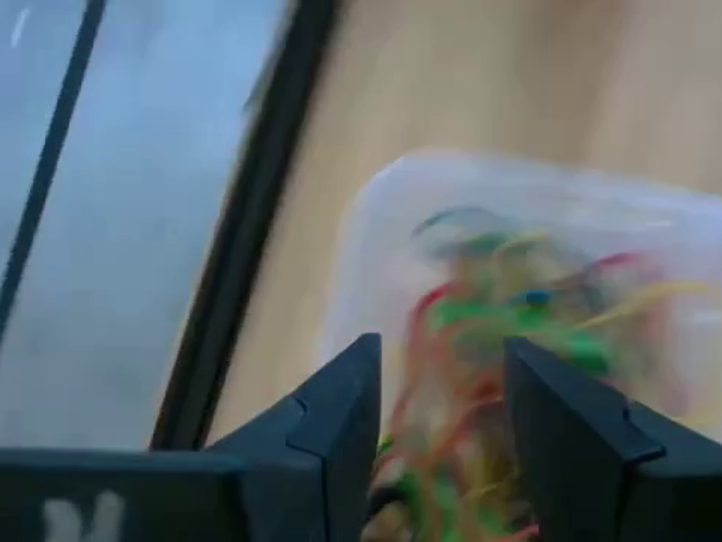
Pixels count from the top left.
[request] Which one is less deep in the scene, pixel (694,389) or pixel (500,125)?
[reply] pixel (694,389)
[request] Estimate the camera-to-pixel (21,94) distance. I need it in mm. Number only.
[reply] 1369
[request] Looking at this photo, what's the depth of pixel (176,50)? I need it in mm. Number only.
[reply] 1220
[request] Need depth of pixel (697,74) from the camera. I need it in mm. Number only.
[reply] 208
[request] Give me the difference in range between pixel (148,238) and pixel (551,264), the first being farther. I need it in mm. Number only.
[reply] 975
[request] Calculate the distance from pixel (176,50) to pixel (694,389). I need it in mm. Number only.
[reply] 1324
